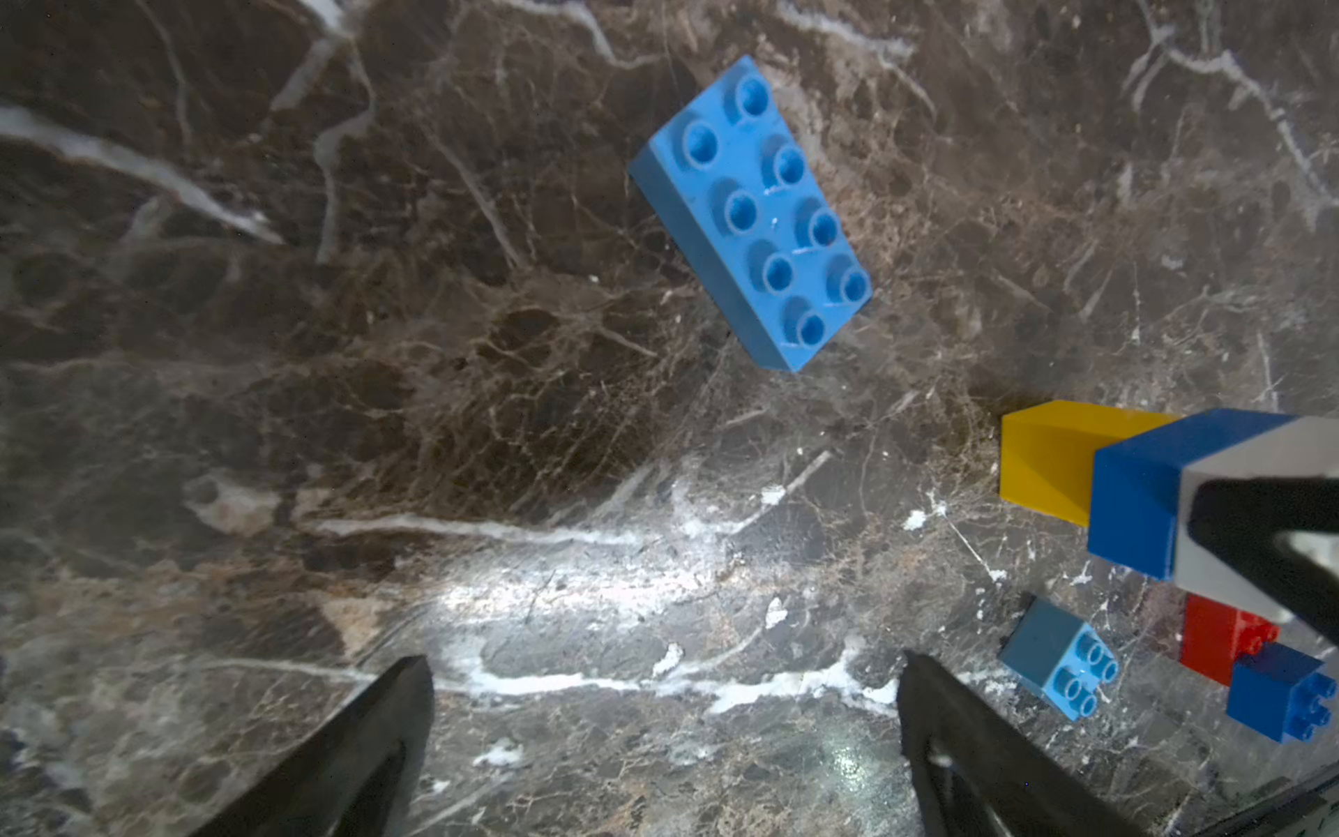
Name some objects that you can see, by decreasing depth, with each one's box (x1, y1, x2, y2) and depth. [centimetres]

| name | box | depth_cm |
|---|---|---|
| light blue toy brick | [1000, 599, 1119, 721] | 18.9 |
| yellow toy brick | [1000, 400, 1180, 527] | 16.3 |
| light blue toy brick | [1088, 408, 1295, 580] | 13.0 |
| light blue toy brick | [629, 56, 872, 371] | 10.9 |

